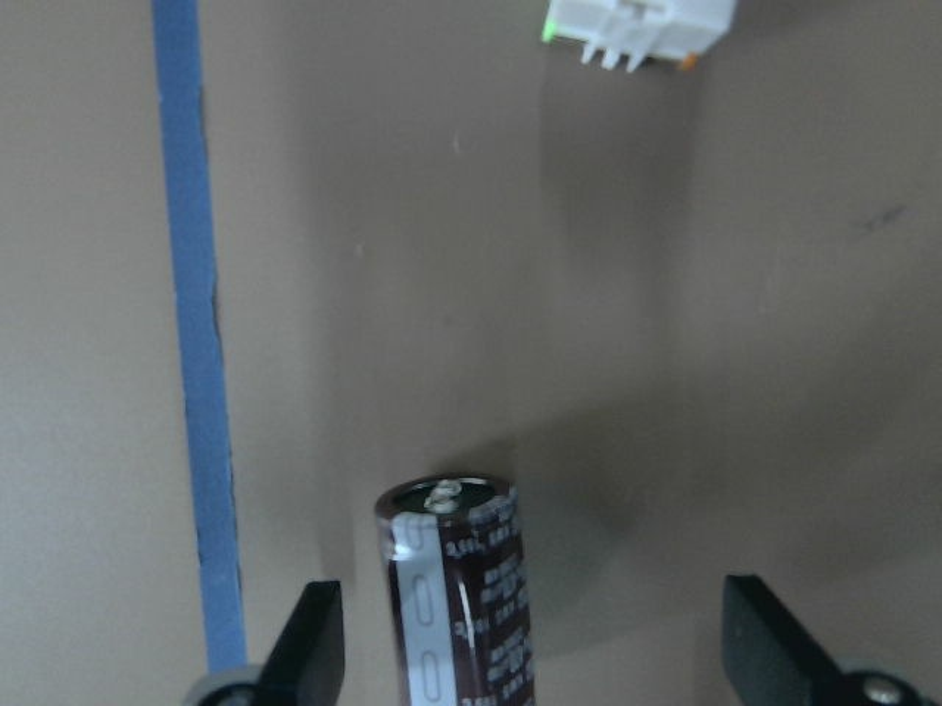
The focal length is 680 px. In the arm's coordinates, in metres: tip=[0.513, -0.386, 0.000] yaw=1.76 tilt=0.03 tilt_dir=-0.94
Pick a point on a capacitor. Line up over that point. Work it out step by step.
Capacitor: pixel (449, 528)
Where the gripper would land: (527, 599)
Gap right in the picture ≈ -0.017 m
Gap up in the picture ≈ 0.029 m
Picture right, in the arm's axes = (cos(yaw), sin(yaw)) = (cos(1.76), sin(1.76)) = (-0.188, 0.982)
Picture up, in the arm's axes = (-sin(yaw), cos(yaw)) = (-0.982, -0.188)
Move = gap right · picture right + gap up · picture up = -0.017 · (-0.188, 0.982) + 0.029 · (-0.982, -0.188) = (-0.025, -0.022) m
Goal = tip + move = (0.513, -0.386) + (-0.025, -0.022) = (0.488, -0.408) m
Length of the move = √((-0.025)² + (-0.022)²) = 0.033 m
Lined up before the move (within 0.02 m)? 0.033 ≥ 0.02, so no
